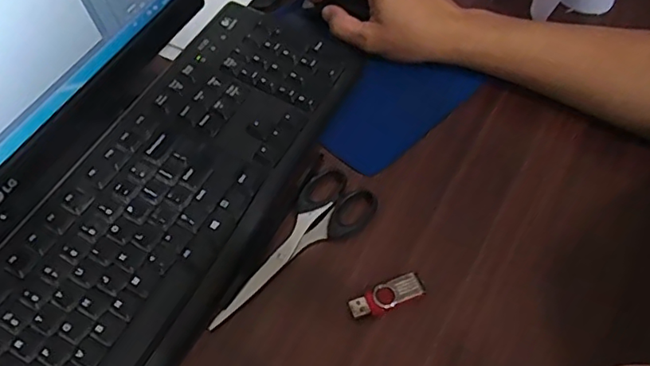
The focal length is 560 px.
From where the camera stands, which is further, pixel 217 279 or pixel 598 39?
pixel 598 39

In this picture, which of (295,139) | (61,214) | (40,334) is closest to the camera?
(40,334)

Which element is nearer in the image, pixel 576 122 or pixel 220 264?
pixel 220 264

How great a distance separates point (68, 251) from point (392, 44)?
0.316 metres

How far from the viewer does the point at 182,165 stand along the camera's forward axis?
438 millimetres

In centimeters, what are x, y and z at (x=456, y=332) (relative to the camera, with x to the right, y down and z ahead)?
(8.9, 10.2, 38.0)

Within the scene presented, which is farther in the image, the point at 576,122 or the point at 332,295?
the point at 576,122

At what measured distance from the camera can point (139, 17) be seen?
417 mm

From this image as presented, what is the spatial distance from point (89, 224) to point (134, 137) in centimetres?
8.2

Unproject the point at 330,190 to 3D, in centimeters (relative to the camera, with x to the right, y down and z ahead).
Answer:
(0.4, 0.6, 44.5)

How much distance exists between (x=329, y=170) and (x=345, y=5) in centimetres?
17.2

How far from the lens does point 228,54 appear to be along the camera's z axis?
501 mm

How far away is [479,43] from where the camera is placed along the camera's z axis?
1.574 ft

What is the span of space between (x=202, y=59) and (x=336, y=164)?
15.6cm

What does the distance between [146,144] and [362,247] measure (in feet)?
0.630

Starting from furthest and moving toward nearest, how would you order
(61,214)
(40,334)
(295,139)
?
(295,139) → (61,214) → (40,334)

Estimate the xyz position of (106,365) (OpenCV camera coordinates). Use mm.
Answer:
(-141, 118, 361)

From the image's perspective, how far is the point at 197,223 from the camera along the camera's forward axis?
414 mm

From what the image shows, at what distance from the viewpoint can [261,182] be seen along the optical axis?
0.435 meters

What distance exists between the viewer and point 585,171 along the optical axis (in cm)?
44.0

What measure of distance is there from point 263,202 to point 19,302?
180mm

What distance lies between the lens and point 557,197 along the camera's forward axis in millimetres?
436

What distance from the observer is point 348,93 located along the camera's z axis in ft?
1.613
